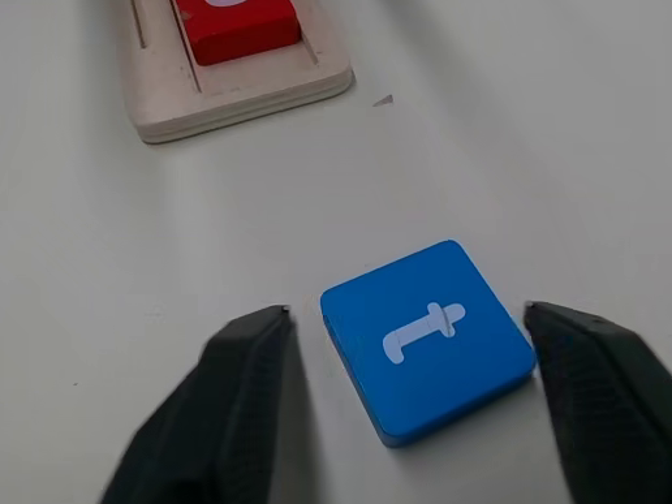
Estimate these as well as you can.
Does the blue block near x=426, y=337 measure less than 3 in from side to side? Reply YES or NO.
YES
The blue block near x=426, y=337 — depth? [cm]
Roughly 9.9 cm.
